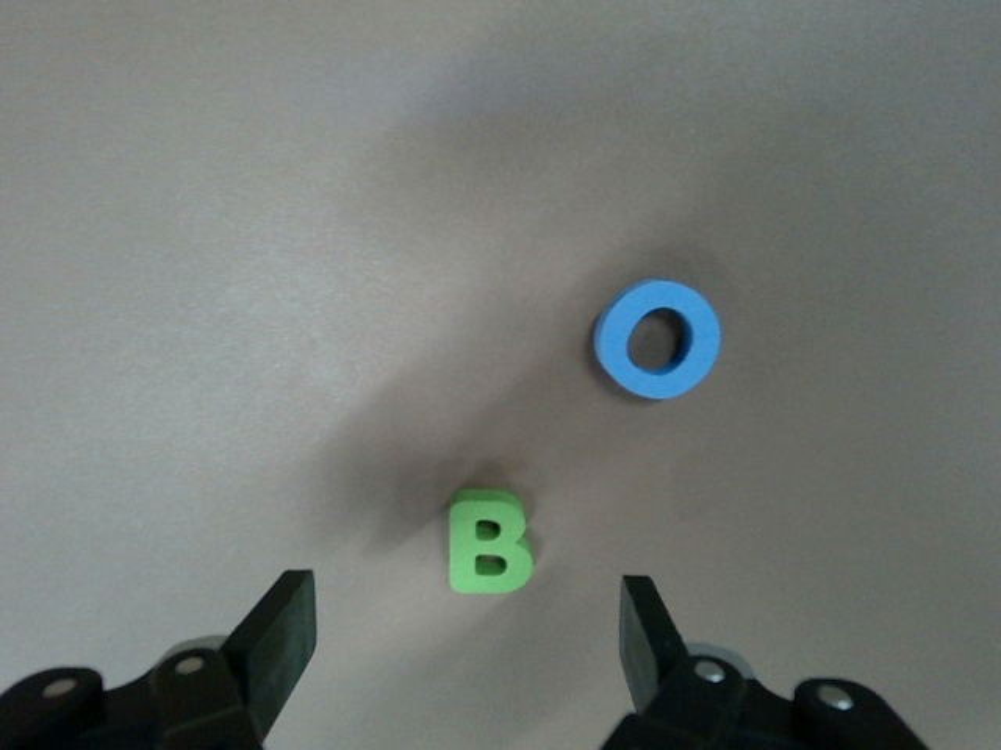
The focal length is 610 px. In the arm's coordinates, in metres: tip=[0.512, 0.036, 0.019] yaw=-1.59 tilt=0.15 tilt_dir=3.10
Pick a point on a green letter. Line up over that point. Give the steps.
Green letter: pixel (488, 546)
Going straight down, the gripper lands at: (471, 568)
Offset right in the picture ~ 0.005 m
Offset up in the picture ~ 0.007 m
Picture right, in the arm's axes = (cos(yaw), sin(yaw)) = (cos(-1.59), sin(-1.59)) = (-0.019, -1.000)
Picture up, in the arm's axes = (-sin(yaw), cos(yaw)) = (1.000, -0.019)
Move = offset right * picture right + offset up * picture up = 0.005 * (-0.019, -1.000) + 0.007 * (1.000, -0.019) = (0.007, -0.005) m
New position = tip + move = (0.512, 0.036) + (0.007, -0.005) = (0.519, 0.031) m
Distance to move = sqrt(0.007**2 + (-0.005)**2) = 0.009 m
Lined up before moving (within 0.02 m)? 0.009 < 0.02, so yes
